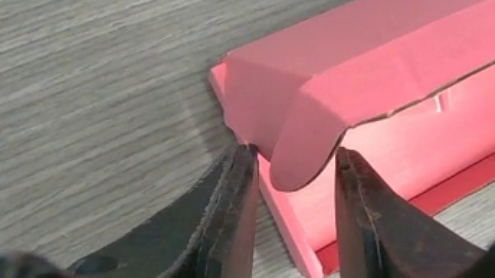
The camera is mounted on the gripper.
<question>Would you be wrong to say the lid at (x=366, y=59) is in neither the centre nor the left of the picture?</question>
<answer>no</answer>
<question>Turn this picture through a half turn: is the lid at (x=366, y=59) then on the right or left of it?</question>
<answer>left</answer>
